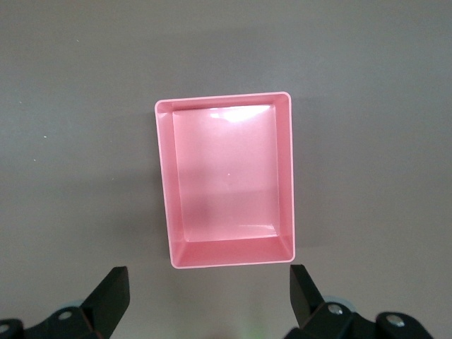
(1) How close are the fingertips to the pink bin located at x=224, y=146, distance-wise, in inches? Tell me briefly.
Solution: From the end effector fingertips to the pink bin located at x=224, y=146 it is 17.4 inches.
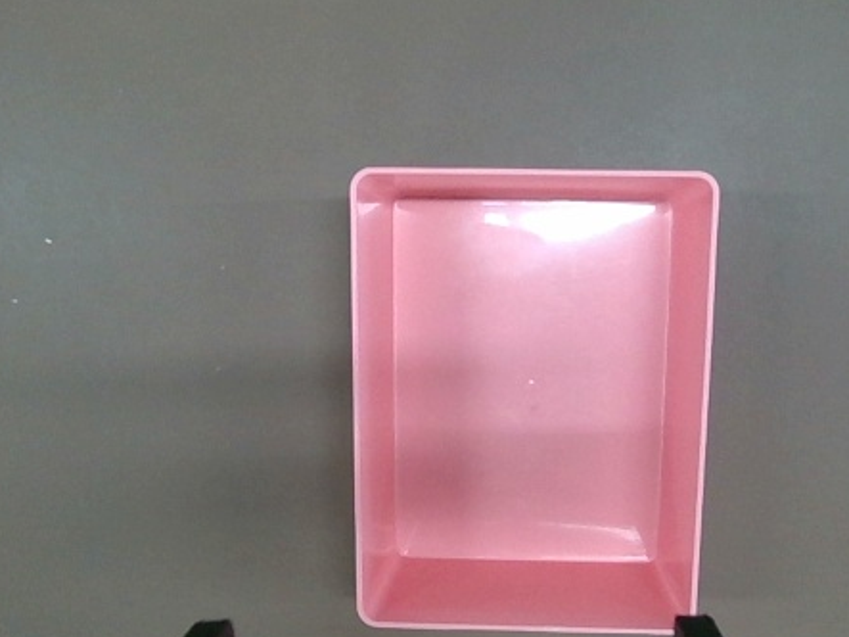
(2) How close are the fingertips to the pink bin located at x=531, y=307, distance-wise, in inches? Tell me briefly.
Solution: From the end effector fingertips to the pink bin located at x=531, y=307 it is 17.4 inches.
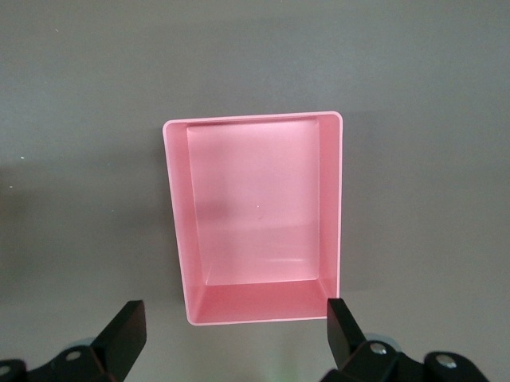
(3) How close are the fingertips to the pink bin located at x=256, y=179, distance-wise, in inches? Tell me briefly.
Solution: From the end effector fingertips to the pink bin located at x=256, y=179 it is 14.9 inches.
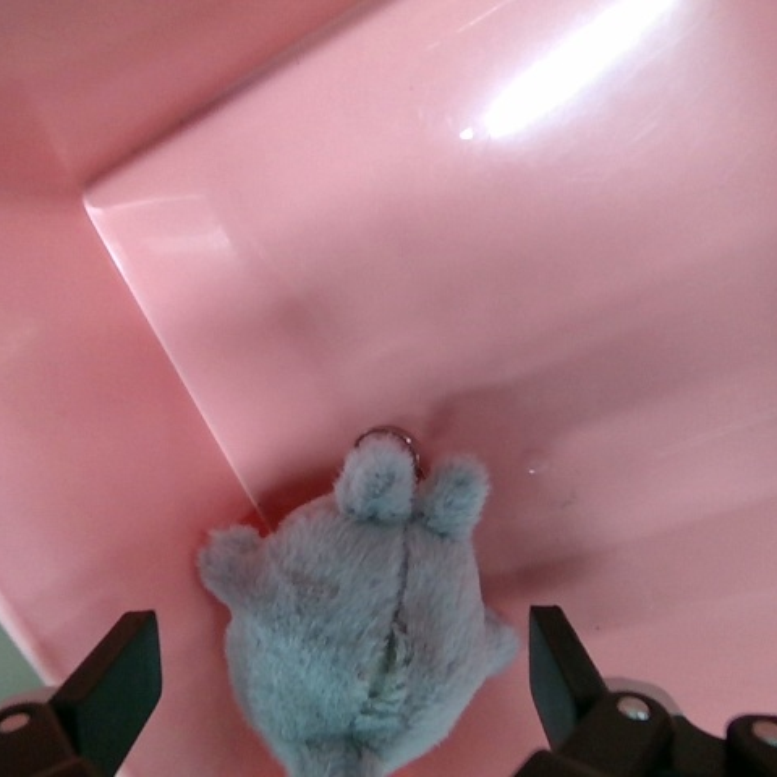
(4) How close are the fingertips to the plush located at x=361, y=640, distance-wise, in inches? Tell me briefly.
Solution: From the end effector fingertips to the plush located at x=361, y=640 it is 0.7 inches.
